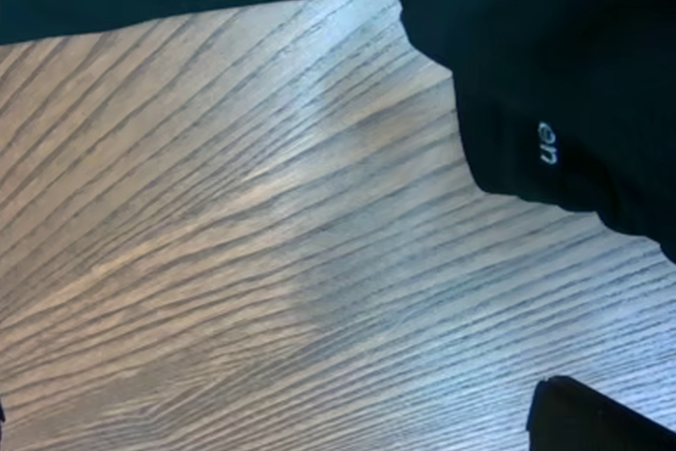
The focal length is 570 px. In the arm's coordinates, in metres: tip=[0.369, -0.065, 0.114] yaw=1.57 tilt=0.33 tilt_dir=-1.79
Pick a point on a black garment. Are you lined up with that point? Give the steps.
Black garment: at (615, 4)
Where the gripper would land: (375, 179)
Gap right in the picture ≈ 0.056 m
Gap up in the picture ≈ 0.062 m
Picture right, in the arm's axes = (cos(yaw), sin(yaw)) = (cos(1.57), sin(1.57)) = (0.001, 1.000)
Picture up, in the arm's axes = (-sin(yaw), cos(yaw)) = (-1.000, 0.001)
Move = gap right × picture right + gap up × picture up = 0.056 × (0.001, 1.000) + 0.062 × (-1.000, 0.001) = (-0.062, 0.056) m
Goal = tip + move = (0.369, -0.065) + (-0.062, 0.056) = (0.307, -0.009) m
Length of the move = √((-0.062)² + 0.056²) = 0.084 m
Lined up (within 0.02 m)? 0.084 ≥ 0.02, so no
